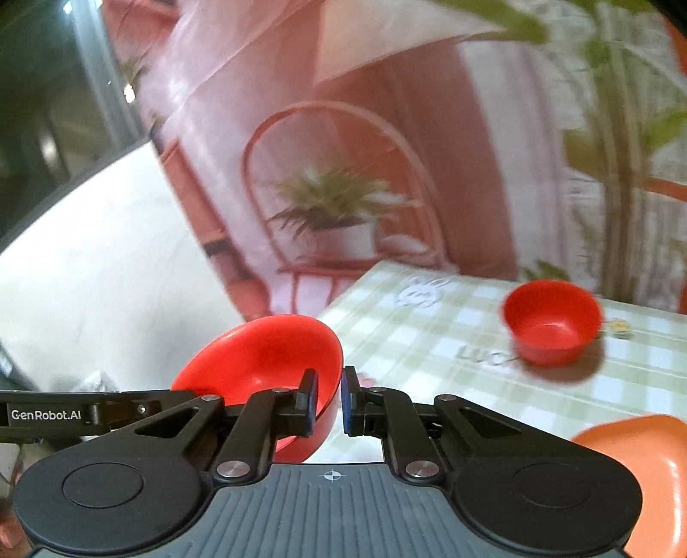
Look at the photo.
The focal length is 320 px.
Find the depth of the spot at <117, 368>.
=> Around 108.5 cm
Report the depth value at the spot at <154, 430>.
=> Around 6.9 cm
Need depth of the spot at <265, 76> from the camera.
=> Around 45.2 cm
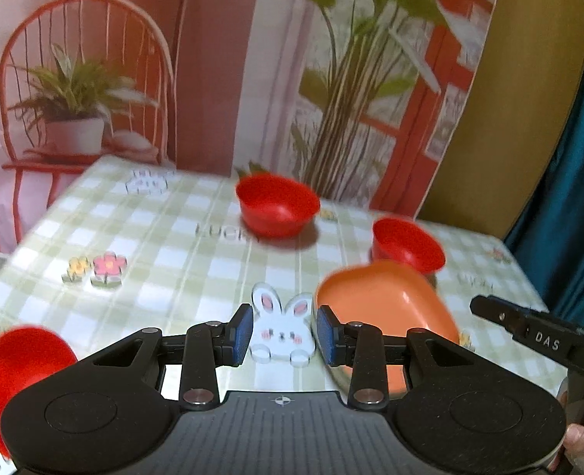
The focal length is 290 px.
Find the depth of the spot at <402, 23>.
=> Around 31.7 cm
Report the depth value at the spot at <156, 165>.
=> Around 49.3 cm
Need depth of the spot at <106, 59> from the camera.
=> Around 31.9 cm
